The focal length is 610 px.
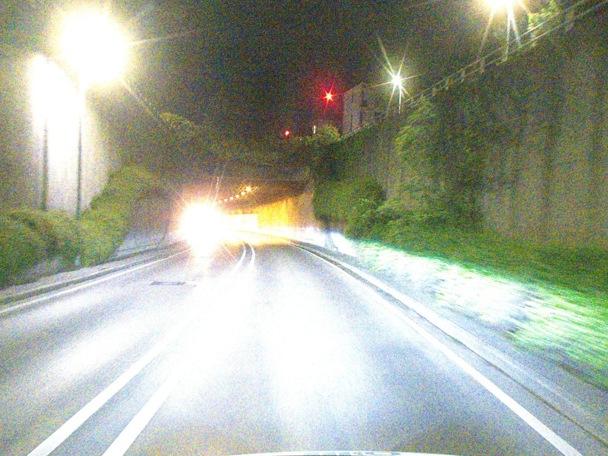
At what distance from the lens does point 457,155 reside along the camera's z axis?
15.7m

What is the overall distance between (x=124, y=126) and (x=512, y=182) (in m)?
19.7

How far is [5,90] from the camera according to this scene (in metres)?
15.2

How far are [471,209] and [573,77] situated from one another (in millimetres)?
4520

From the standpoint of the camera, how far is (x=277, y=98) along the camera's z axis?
5210 centimetres

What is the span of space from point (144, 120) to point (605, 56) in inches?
1041

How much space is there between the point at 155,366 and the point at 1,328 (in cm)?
319

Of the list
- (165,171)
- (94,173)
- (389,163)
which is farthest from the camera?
(165,171)

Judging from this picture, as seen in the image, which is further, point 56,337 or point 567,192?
point 567,192

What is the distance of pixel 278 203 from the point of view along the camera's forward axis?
229ft

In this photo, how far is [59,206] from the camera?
1929cm

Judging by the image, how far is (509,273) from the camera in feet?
26.7

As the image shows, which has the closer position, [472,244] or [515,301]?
[515,301]

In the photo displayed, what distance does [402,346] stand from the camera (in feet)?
25.6

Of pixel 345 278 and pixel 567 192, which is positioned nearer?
pixel 567 192

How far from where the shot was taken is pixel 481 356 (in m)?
7.32

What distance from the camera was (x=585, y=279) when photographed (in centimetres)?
620

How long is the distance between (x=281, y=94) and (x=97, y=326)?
46.4 m

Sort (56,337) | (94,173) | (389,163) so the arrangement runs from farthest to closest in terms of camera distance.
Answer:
(389,163), (94,173), (56,337)

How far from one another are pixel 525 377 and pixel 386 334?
267cm

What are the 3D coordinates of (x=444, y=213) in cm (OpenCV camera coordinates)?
(320, -32, 1395)

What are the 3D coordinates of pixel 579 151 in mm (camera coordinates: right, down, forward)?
(4197, -1117, 9223)

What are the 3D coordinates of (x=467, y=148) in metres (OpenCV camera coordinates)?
(4.01, -1.86, 14.90)
